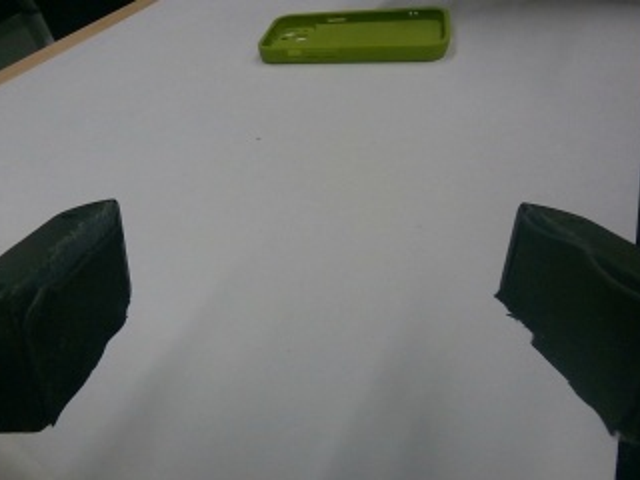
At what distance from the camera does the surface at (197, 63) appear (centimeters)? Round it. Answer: 38
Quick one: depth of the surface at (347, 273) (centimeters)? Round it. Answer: 20
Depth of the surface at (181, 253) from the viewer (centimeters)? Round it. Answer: 22
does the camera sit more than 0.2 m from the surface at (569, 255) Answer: No
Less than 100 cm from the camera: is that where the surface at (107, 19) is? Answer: Yes
